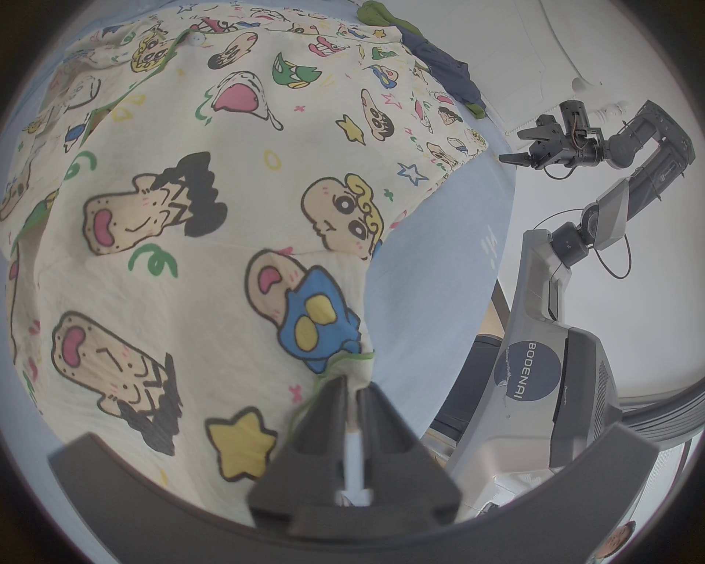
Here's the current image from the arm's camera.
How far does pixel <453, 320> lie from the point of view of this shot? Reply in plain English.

Looking through the camera, pixel <453, 320> is about 12.2 cm away.

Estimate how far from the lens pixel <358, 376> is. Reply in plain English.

The estimated depth of pixel <358, 376> from the camera is 7.3 cm.

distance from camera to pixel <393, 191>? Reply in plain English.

The camera sees pixel <393, 191> at a depth of 10.3 cm.

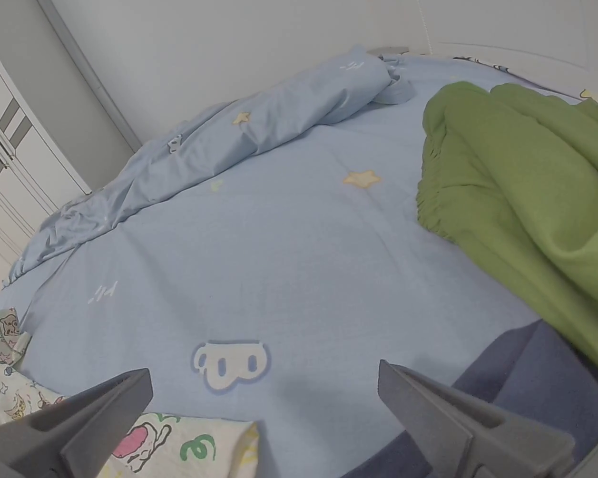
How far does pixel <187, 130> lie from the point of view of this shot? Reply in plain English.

Looking through the camera, pixel <187, 130> is about 50.2 cm away.

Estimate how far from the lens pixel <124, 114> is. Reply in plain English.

The estimated depth of pixel <124, 114> from the camera is 118.5 cm.

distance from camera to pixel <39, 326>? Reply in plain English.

The camera sees pixel <39, 326> at a depth of 24.4 cm.

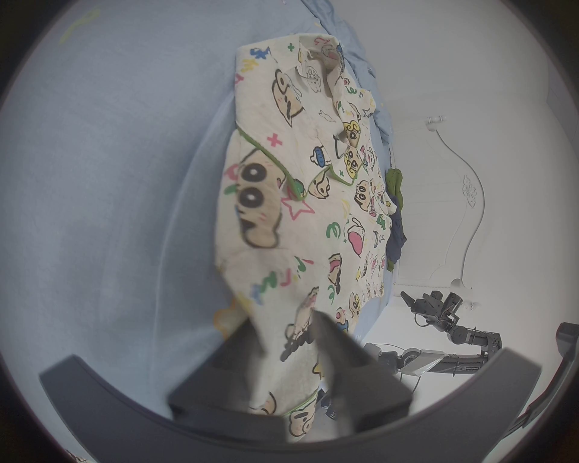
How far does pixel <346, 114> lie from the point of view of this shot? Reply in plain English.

Looking through the camera, pixel <346, 114> is about 17.9 cm away.

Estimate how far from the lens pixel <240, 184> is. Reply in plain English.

The estimated depth of pixel <240, 184> from the camera is 6.6 cm.

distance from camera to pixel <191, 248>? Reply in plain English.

The camera sees pixel <191, 248> at a depth of 6.0 cm.

